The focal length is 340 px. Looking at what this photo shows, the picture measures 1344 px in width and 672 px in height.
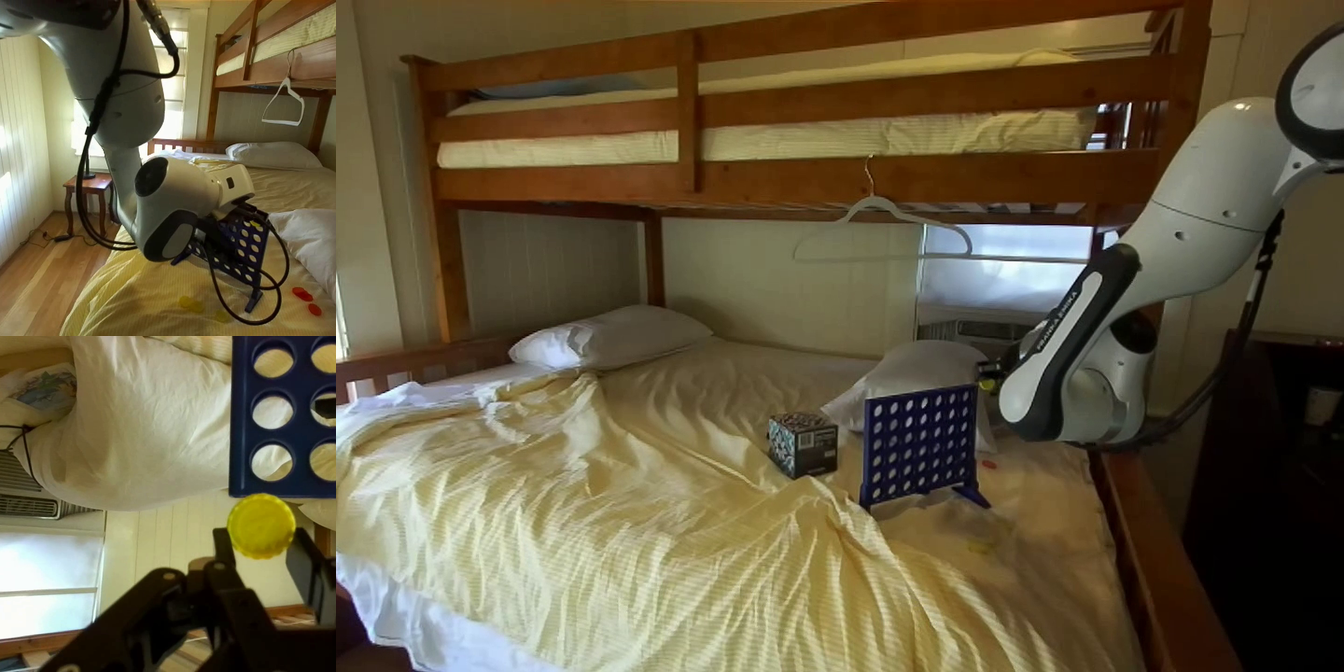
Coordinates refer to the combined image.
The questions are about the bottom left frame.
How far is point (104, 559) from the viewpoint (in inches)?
50.34

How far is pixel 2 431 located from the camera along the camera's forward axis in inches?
32.02

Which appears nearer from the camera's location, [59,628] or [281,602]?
[59,628]

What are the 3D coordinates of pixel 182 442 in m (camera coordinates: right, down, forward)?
(0.022, -0.086, 0.476)

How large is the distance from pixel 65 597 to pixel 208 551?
0.65m

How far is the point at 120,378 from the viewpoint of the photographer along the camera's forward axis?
0.42 m

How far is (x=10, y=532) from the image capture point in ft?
3.66

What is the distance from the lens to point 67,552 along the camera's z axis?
3.952 ft

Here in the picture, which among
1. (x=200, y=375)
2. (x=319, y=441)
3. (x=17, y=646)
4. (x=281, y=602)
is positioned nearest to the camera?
(x=319, y=441)

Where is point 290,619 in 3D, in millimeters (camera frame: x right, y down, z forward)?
(606, 572, 1641)

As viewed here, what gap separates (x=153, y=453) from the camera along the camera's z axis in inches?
18.95

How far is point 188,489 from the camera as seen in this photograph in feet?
1.88

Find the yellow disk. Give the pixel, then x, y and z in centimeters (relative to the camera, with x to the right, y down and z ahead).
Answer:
[261, 526], at (4.4, 1.1, 15.7)

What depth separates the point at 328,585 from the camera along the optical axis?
0.11 meters

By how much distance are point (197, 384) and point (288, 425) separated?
0.28 meters

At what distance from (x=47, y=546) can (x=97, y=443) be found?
2.572 feet

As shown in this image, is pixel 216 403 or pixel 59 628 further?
pixel 59 628

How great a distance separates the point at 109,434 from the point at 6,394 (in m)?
0.20
